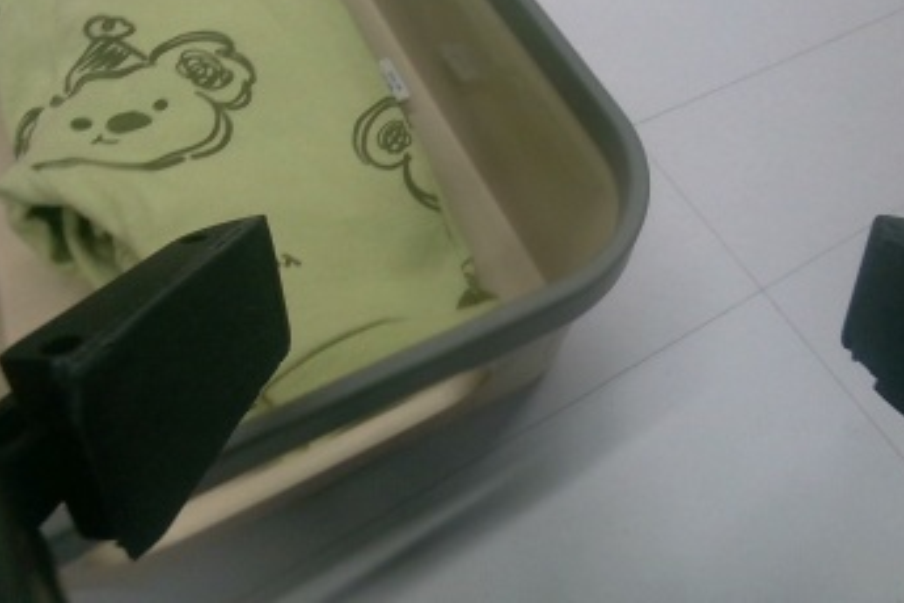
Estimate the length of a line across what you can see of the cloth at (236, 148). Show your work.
True span ≈ 12.4 cm
Edge pixels: (33, 244), (382, 80)
Span in the image = √((382 − 33)² + (244 − 80)²) = 386 px
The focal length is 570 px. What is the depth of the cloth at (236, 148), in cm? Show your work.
Distance = focal length × true span ÷ span in the image = 570 × 12.4 ÷ 386 = 18.3 cm
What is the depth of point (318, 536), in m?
0.169
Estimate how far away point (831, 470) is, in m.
0.191
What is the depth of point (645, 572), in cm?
17.2
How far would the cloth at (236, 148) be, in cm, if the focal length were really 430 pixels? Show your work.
Distance = focal length × true span ÷ span in the image = 430 × 12.4 ÷ 386 = 13.8 cm
